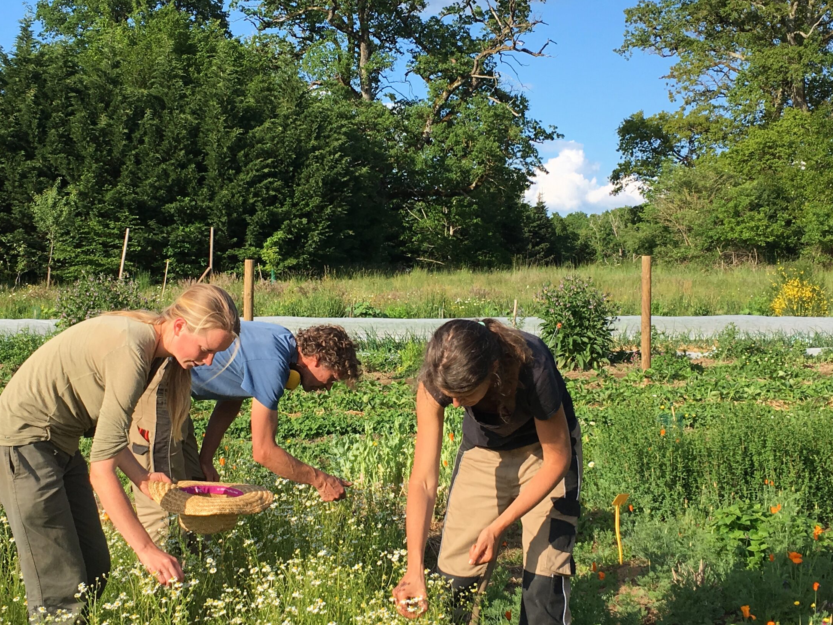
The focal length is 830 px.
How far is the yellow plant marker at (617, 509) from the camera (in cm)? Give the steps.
Edge pixels: (624, 492), (618, 562)
Physical size across the view ≈ 28.3 cm
Size in pixels = sqrt((624 - 618)^2 + (562 - 492)^2) = 70 px
Distance from the camera = focal length * physical size / size in pixels = 830 * 28.3 / 70 = 335.6 cm
